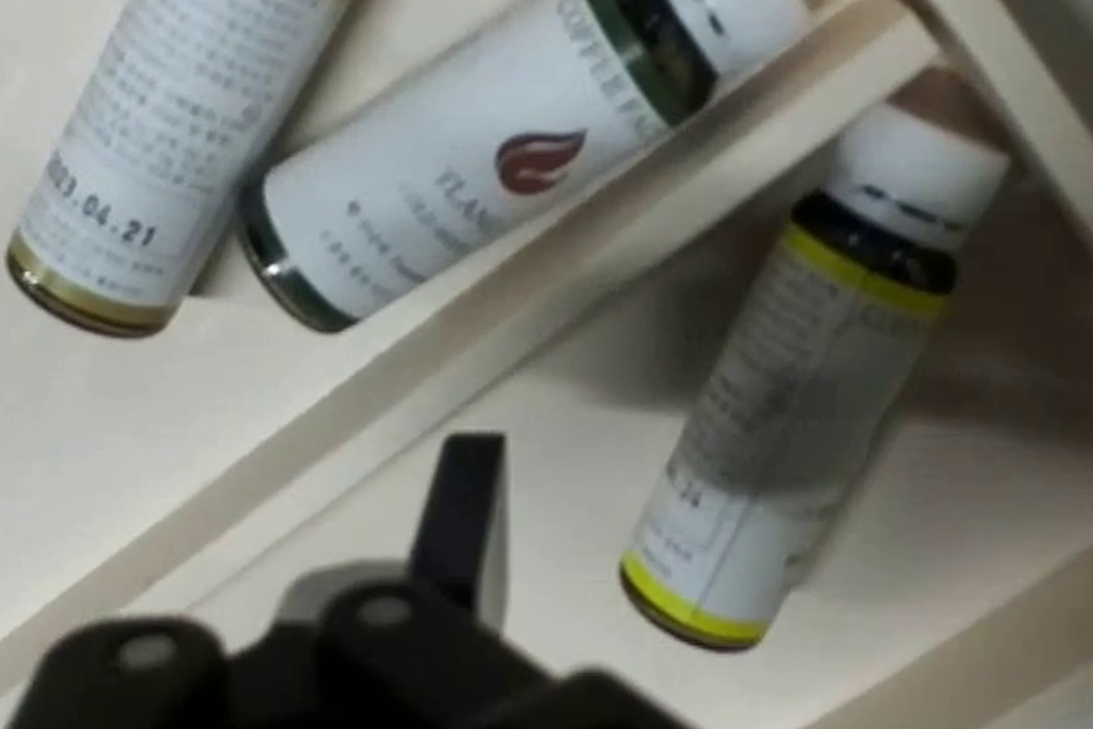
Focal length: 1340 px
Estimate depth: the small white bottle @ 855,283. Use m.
around 0.17 meters
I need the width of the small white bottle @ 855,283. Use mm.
around 23 millimeters
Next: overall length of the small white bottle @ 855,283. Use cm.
around 8 centimeters
